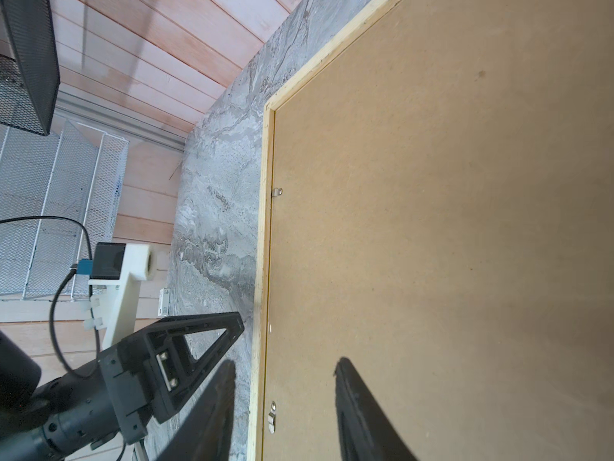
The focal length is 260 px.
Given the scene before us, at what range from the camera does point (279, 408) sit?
0.784 ft

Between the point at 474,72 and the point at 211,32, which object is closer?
the point at 474,72

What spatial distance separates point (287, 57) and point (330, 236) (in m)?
0.248

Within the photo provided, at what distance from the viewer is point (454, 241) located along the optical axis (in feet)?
0.504

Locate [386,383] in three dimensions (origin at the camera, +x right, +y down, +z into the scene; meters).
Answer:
(0.049, 0.091, 0.171)

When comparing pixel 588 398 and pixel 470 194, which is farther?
pixel 470 194

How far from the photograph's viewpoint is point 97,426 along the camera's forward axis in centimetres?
18.5

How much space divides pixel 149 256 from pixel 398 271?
0.710ft

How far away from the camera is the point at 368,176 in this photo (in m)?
0.201

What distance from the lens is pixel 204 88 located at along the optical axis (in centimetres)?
49.8

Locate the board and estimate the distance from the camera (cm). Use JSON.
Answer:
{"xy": [452, 239], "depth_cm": 15.4}

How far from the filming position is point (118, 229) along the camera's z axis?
0.608m

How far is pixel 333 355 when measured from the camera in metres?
0.204

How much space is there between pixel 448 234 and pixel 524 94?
7.4cm

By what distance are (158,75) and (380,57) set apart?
1.523 feet

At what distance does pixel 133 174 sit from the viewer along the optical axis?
2.074 ft

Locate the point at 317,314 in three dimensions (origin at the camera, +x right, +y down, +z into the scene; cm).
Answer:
(0.8, 6.7, 22.1)

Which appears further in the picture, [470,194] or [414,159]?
[414,159]
